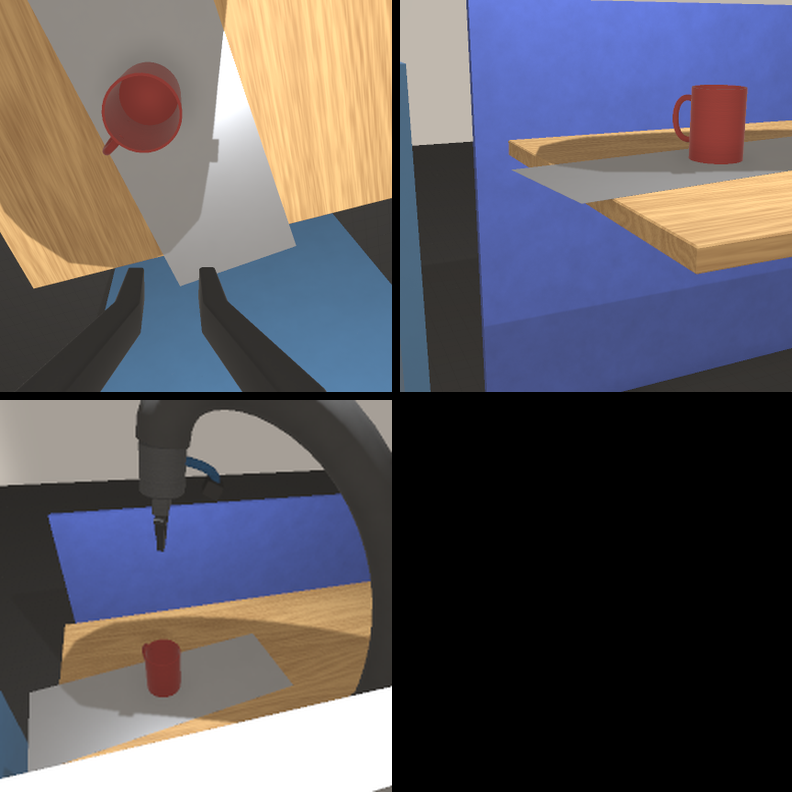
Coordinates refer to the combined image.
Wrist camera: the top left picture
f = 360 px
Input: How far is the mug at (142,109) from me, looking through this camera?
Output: 49.0 centimeters
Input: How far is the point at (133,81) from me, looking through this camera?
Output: 47.3 centimeters
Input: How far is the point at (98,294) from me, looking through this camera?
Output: 159.2 centimeters
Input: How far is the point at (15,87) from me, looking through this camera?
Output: 47.2 centimeters
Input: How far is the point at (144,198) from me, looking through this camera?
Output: 55.3 centimeters
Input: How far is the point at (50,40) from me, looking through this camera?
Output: 45.0 centimeters
